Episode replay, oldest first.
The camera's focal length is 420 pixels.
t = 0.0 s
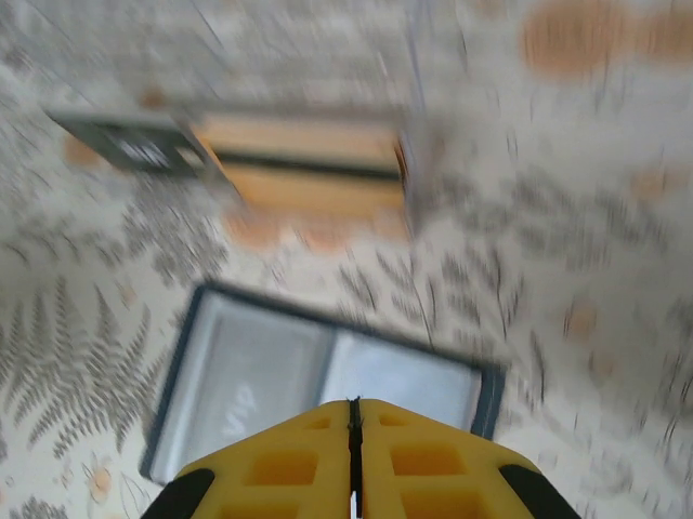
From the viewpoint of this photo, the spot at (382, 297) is 20 cm away.
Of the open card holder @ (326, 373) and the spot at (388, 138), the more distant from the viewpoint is the open card holder @ (326, 373).
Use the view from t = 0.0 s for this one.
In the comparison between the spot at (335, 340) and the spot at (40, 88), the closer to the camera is the spot at (335, 340).
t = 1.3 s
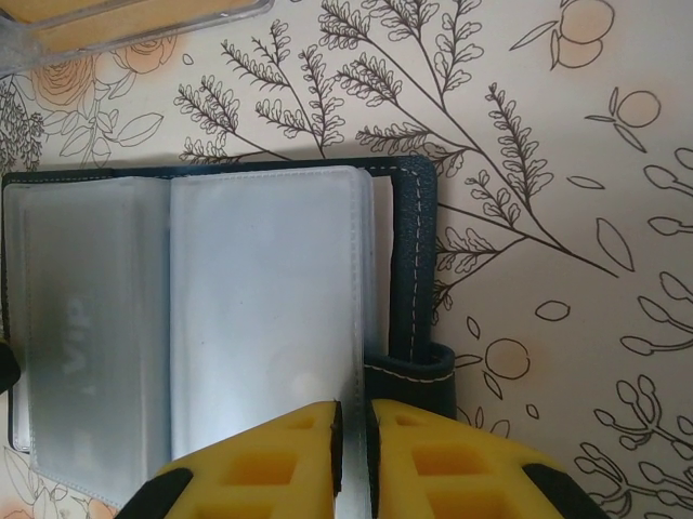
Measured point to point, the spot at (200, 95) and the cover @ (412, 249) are 8 cm apart.
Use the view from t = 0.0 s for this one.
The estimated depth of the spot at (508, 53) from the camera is 20 cm.
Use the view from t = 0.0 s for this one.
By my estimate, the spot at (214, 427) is 20 cm from the camera.
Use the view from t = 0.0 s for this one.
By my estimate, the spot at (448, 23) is 21 cm from the camera.
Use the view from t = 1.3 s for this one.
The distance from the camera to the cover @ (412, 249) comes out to 9 cm.
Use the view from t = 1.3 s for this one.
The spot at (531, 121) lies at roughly 9 cm from the camera.
